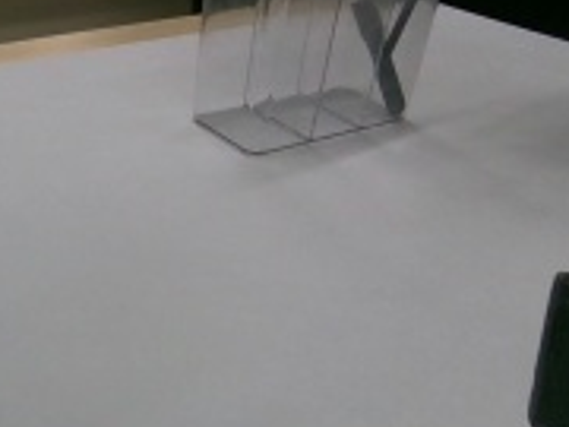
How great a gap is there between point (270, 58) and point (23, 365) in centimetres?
19.9

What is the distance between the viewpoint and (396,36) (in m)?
0.400

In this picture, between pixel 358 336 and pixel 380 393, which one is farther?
pixel 358 336

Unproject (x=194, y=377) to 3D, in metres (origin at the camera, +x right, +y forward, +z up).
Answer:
(-0.030, 0.222, -0.054)

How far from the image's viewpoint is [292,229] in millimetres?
316

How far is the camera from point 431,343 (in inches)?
10.29

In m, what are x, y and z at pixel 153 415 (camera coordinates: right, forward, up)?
(-0.040, 0.204, -0.062)

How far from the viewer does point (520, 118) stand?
479 millimetres

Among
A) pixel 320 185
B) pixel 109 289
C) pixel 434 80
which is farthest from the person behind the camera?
pixel 434 80

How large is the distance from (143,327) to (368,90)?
0.730 feet

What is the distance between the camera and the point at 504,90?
0.525 m

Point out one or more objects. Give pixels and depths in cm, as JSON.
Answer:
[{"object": "brush", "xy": [387, 77], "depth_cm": 41.3}]

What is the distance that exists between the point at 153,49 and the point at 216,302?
29.3 cm

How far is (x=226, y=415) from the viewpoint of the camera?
210 mm

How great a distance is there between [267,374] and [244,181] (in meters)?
0.136

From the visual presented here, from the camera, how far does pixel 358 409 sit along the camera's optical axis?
8.85 inches

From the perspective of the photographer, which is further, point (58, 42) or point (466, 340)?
point (58, 42)

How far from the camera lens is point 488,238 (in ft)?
1.106
